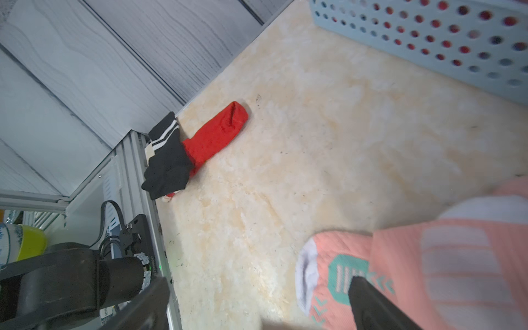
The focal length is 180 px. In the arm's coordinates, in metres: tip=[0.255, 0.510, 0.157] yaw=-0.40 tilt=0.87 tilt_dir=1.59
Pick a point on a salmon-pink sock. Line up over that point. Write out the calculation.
Salmon-pink sock: at (428, 257)
Spot straight below the gripper: (310, 259)
Gap right in the picture ≈ 0.093 m
Gap up in the picture ≈ 0.008 m
Picture right, in the arm's axes = (cos(yaw), sin(yaw)) = (cos(-0.40), sin(-0.40)) = (0.921, -0.389)
Picture up, in the arm's axes = (-sin(yaw), cos(yaw)) = (0.389, 0.921)
Move = gap right × picture right + gap up × picture up = 0.093 × (0.921, -0.389) + 0.008 × (0.389, 0.921) = (0.089, -0.029) m
New position = tip + move = (0.255, 0.510) + (0.089, -0.029) = (0.344, 0.481) m
Distance to move = √(0.089² + (-0.029)²) = 0.094 m
Lined up to begin with (within 0.02 m)? 0.094 ≥ 0.02, so no
